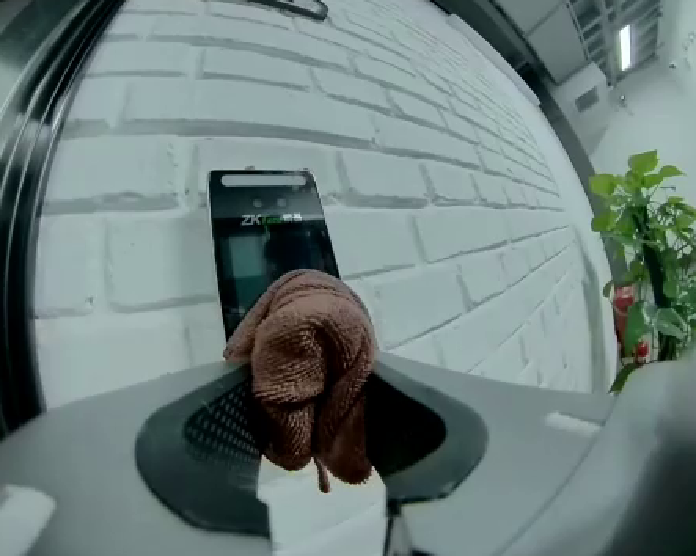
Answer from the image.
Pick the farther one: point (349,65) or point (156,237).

Point (349,65).

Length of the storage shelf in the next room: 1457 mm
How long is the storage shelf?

The storage shelf is 1457 mm long.

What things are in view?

Brown cloth, black wall-mounted device, white brick wall, green plant

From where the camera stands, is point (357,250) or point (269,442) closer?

Point (269,442).

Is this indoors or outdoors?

Indoors

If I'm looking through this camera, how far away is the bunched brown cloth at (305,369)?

8.5 cm.

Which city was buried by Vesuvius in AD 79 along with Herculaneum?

Pompeii was buried by the eruption of Vesuvius in AD 79.

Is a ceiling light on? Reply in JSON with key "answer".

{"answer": "yes"}

